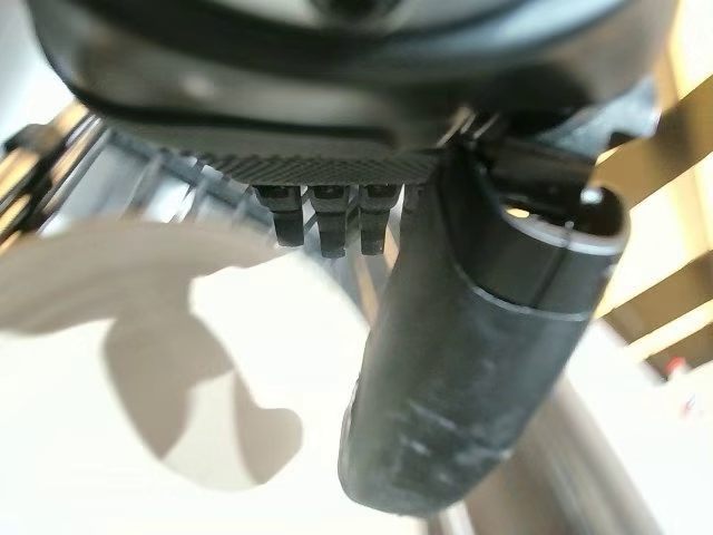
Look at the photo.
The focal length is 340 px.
Would you say the spot at pixel (604,18) or the spot at pixel (352,483) is farther from the camera?
Options: the spot at pixel (352,483) | the spot at pixel (604,18)
the spot at pixel (352,483)

Estimate the distance between the camera and the spot at pixel (381,347).
Options: 6.7 centimetres | 13.5 centimetres
6.7 centimetres

how far away is the spot at pixel (374,56) from the spot at pixel (513,191)
Options: 3.1 centimetres | 1.8 centimetres
3.1 centimetres

Which is the far one, the spot at pixel (374,56) or the spot at pixel (412,511)?
Options: the spot at pixel (374,56) | the spot at pixel (412,511)
the spot at pixel (412,511)

So how far away from us is the spot at pixel (176,45) in this picture?
Options: 4.1 centimetres | 2.5 centimetres | 1.6 centimetres
4.1 centimetres

